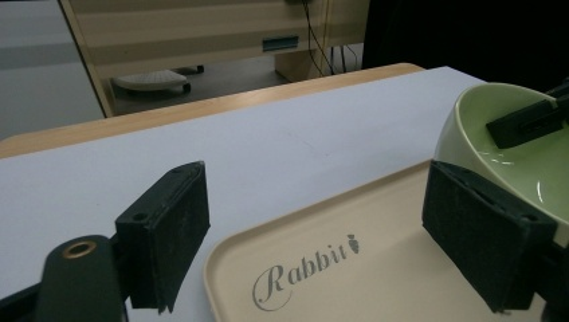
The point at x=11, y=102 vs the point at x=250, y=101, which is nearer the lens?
In this photo, of the point at x=11, y=102 and the point at x=250, y=101, the one closer to the camera is the point at x=250, y=101.
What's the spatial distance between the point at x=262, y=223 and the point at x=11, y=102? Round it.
Measured in 3D, the distance from the point at x=262, y=223 to the point at x=11, y=102 is 126 cm.
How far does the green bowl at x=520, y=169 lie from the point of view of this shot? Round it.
From the viewpoint of this photo, the green bowl at x=520, y=169 is 24 cm away.
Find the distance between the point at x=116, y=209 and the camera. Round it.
The camera depth at the point at x=116, y=209 is 28 cm.
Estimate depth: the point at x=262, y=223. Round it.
From the lens, the point at x=262, y=223 is about 26 cm away.
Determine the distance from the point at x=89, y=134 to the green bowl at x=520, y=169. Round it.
The segment joining the point at x=89, y=134 and the green bowl at x=520, y=169 has a length of 51 cm.
